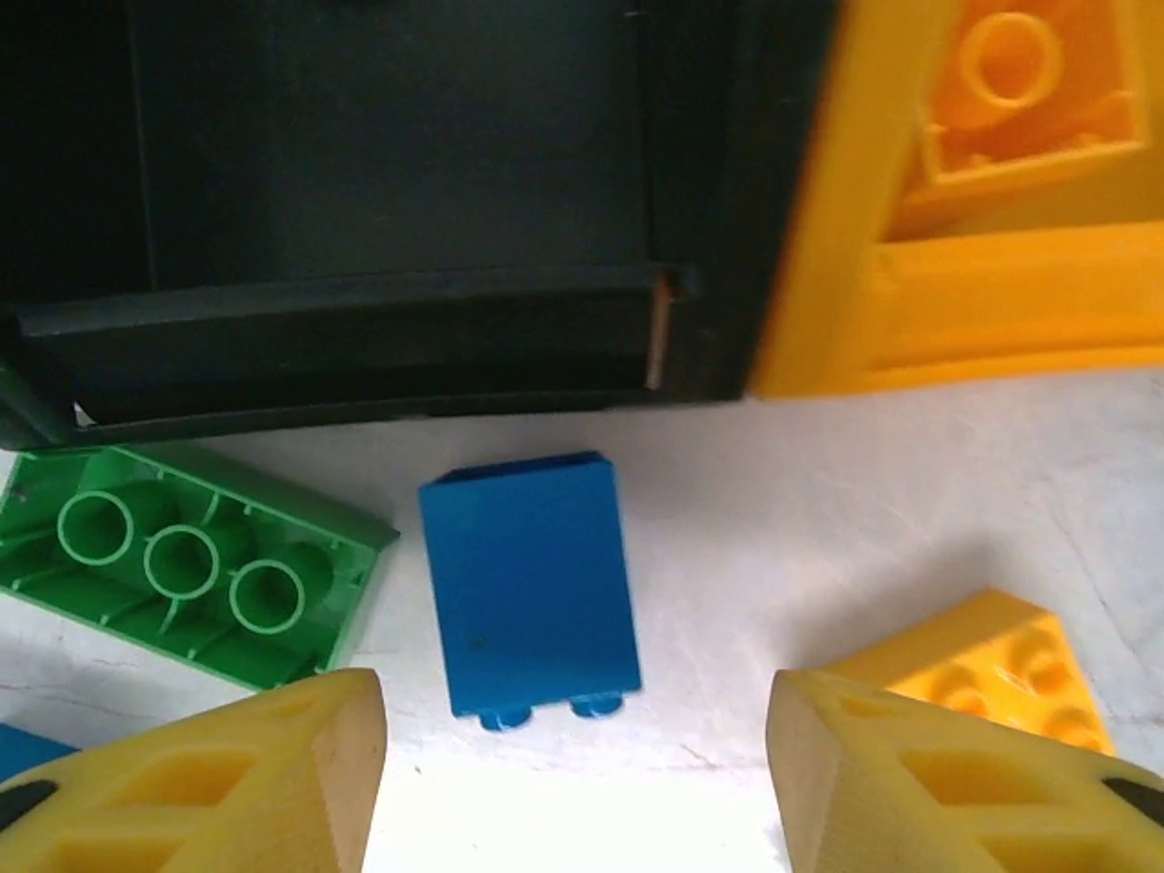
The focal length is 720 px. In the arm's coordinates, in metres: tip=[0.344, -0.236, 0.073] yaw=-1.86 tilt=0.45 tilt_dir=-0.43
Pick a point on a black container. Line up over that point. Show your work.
Black container: pixel (288, 213)
Where the gripper would land: (567, 655)
Gap right in the picture ≈ -0.053 m
Gap up in the picture ≈ 0.080 m
Picture right, in the arm's axes = (cos(yaw), sin(yaw)) = (cos(-1.86), sin(-1.86)) = (-0.285, -0.958)
Picture up, in the arm's axes = (-sin(yaw), cos(yaw)) = (0.958, -0.285)
Move = gap right × picture right + gap up × picture up = -0.053 × (-0.285, -0.958) + 0.080 × (0.958, -0.285) = (0.092, 0.028) m
Target = tip + move = (0.344, -0.236) + (0.092, 0.028) = (0.436, -0.208) m
Length of the move = √(0.092² + 0.028²) = 0.096 m
Lined up to begin with (within 0.02 m)? 0.096 ≥ 0.02, so no
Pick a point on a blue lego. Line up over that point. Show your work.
Blue lego: pixel (522, 535)
Where the gripper would land: (567, 655)
Gap right in the picture ≈ -0.007 m
Gap up in the picture ≈ 0.020 m
Picture right, in the arm's axes = (cos(yaw), sin(yaw)) = (cos(-1.86), sin(-1.86)) = (-0.285, -0.958)
Picture up, in the arm's axes = (-sin(yaw), cos(yaw)) = (0.958, -0.285)
Move = gap right × picture right + gap up × picture up = -0.007 × (-0.285, -0.958) + 0.020 × (0.958, -0.285) = (0.021, 0.001) m
Target = tip + move = (0.344, -0.236) + (0.021, 0.001) = (0.365, -0.235) m
Length of the move = √(0.021² + 0.001²) = 0.021 m
Lined up to begin with (within 0.02 m)? 0.021 ≥ 0.02, so no
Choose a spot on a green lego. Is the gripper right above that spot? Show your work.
Green lego: pixel (208, 562)
Where the gripper would land: (567, 655)
Gap right in the picture ≈ -0.065 m
Gap up in the picture ≈ 0.013 m
Picture right, in the arm's axes = (cos(yaw), sin(yaw)) = (cos(-1.86), sin(-1.86)) = (-0.285, -0.958)
Picture up, in the arm's axes = (-sin(yaw), cos(yaw)) = (0.958, -0.285)
Move = gap right × picture right + gap up × picture up = -0.065 × (-0.285, -0.958) + 0.013 × (0.958, -0.285) = (0.031, 0.059) m
Target = tip + move = (0.344, -0.236) + (0.031, 0.059) = (0.375, -0.177) m
Length of the move = √(0.031² + 0.059²) = 0.067 m
Lined up (within 0.02 m)? 0.067 ≥ 0.02, so no
